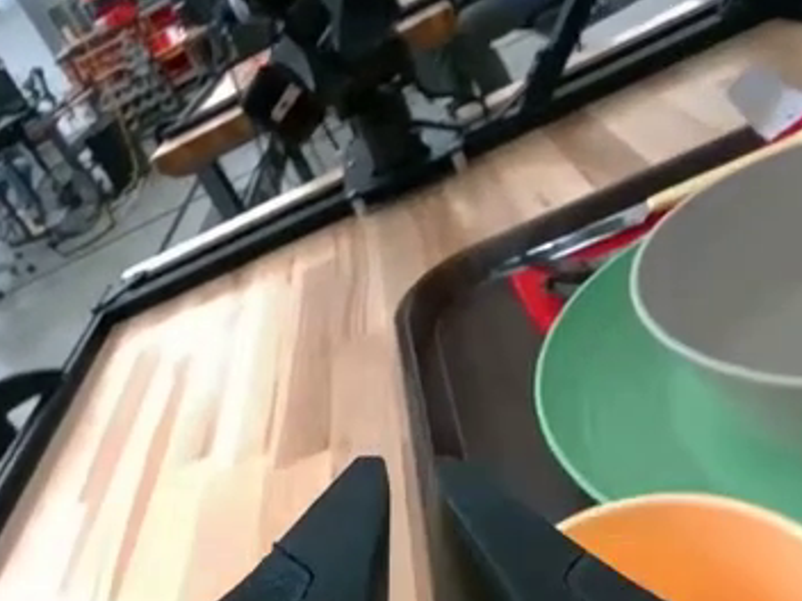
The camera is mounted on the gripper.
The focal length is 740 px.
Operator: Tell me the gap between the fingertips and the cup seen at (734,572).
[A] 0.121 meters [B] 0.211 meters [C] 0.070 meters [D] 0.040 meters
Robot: A
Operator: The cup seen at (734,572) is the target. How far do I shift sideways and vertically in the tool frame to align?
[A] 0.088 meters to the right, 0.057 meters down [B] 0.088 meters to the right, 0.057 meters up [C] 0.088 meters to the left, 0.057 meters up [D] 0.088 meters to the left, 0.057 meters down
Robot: A
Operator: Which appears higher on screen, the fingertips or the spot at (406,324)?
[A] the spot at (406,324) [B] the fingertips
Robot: A
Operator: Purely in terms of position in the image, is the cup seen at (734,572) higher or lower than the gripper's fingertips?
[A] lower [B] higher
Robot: A
